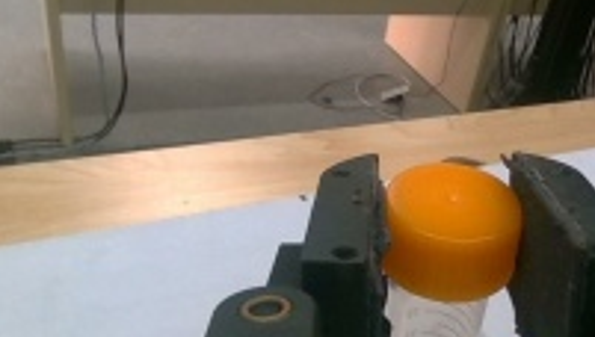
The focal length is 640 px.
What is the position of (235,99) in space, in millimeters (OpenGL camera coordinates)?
(-172, 200, -1906)

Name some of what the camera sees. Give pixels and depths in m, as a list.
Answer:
- orange-capped tube (448, 235): 0.093 m

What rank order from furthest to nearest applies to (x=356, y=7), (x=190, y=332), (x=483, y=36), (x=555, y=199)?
(x=483, y=36) > (x=356, y=7) > (x=190, y=332) > (x=555, y=199)

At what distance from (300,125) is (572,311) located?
1.746 m

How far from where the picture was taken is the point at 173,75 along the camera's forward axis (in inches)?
77.82

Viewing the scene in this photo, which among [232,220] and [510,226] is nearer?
[510,226]

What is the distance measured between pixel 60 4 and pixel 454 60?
1117mm

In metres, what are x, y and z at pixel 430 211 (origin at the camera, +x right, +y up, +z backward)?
(0.021, -0.007, -0.097)

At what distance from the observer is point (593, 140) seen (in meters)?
0.545

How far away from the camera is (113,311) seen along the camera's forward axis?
12.29 inches

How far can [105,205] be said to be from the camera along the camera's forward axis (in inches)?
15.91

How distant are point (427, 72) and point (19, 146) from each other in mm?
1241

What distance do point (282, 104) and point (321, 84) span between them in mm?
205

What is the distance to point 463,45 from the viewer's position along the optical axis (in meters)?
1.896

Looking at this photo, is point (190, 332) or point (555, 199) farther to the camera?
point (190, 332)

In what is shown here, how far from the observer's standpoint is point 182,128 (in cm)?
173.4

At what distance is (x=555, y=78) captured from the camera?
1.500 m

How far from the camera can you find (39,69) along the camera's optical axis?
1922 millimetres
